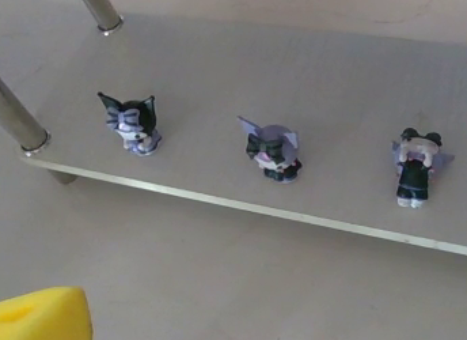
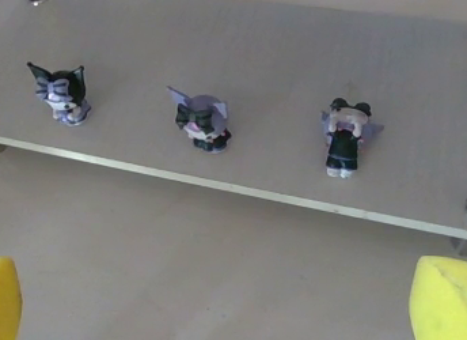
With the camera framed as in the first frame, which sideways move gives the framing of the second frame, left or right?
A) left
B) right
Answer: B
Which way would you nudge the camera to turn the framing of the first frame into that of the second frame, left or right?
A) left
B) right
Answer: B
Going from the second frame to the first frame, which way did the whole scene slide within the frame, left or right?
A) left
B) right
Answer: B
